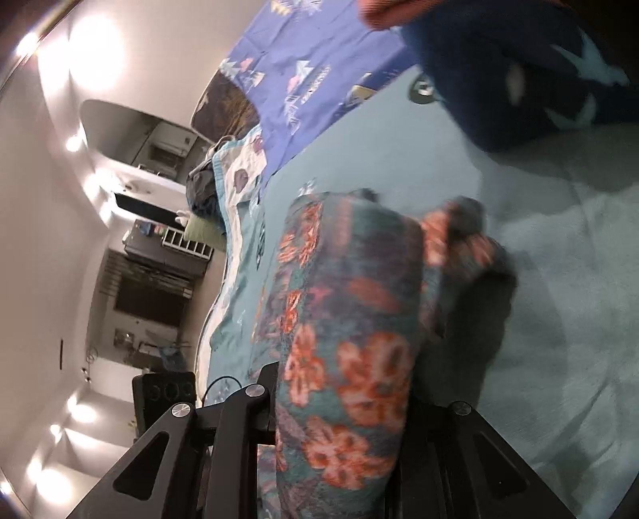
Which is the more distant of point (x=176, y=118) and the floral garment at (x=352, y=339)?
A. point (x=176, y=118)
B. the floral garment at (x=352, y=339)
A. point (x=176, y=118)
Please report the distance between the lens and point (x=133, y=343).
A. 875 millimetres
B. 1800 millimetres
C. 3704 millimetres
C. 3704 millimetres
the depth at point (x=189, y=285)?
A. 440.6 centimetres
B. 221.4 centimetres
A. 440.6 centimetres
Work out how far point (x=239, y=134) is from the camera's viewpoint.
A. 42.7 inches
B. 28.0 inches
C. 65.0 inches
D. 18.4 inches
A. 42.7 inches
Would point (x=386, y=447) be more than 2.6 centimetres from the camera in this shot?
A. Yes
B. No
A. Yes
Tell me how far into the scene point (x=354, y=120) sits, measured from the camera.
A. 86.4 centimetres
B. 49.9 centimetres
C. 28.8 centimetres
C. 28.8 centimetres
